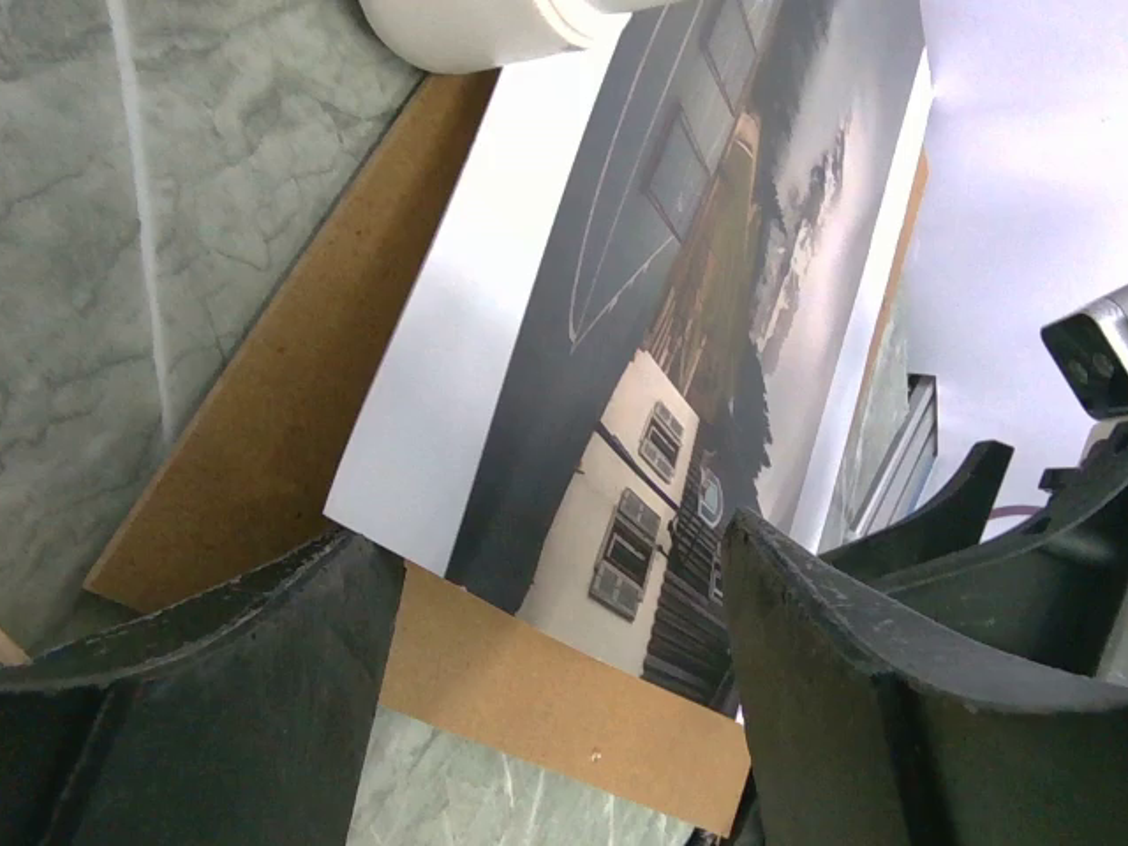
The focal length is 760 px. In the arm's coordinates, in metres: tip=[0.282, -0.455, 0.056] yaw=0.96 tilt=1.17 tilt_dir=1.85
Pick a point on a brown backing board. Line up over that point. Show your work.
Brown backing board: pixel (228, 510)
Going straight down, the gripper lands at: (429, 496)
Offset right in the picture ≈ -0.047 m
Offset up in the picture ≈ 0.004 m
Picture right, in the arm's axes = (cos(yaw), sin(yaw)) = (cos(0.96), sin(0.96)) = (0.574, 0.819)
Picture up, in the arm's axes = (-sin(yaw), cos(yaw)) = (-0.819, 0.574)
Move = offset right * picture right + offset up * picture up = -0.047 * (0.574, 0.819) + 0.004 * (-0.819, 0.574) = (-0.030, -0.036) m
Target = tip + move = (0.282, -0.455) + (-0.030, -0.036) = (0.252, -0.491) m
Distance to move = sqrt((-0.030)^2 + (-0.036)^2) = 0.047 m
Lined up already (within 0.02 m)? 0.047 >= 0.02, so no
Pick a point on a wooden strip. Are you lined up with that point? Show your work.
Wooden strip: pixel (487, 679)
Going straight down, the gripper lands at: (429, 496)
Offset right in the picture ≈ 0.020 m
Offset up in the picture ≈ -0.049 m
Picture right, in the arm's axes = (cos(yaw), sin(yaw)) = (cos(0.96), sin(0.96)) = (0.574, 0.819)
Picture up, in the arm's axes = (-sin(yaw), cos(yaw)) = (-0.819, 0.574)
Move = offset right * picture right + offset up * picture up = 0.020 * (0.574, 0.819) + (-0.049) * (-0.819, 0.574) = (0.052, -0.012) m
Target = tip + move = (0.282, -0.455) + (0.052, -0.012) = (0.334, -0.467) m
Distance to move = sqrt(0.052^2 + (-0.012)^2) = 0.053 m
Lined up (within 0.02 m)? 0.053 >= 0.02, so no
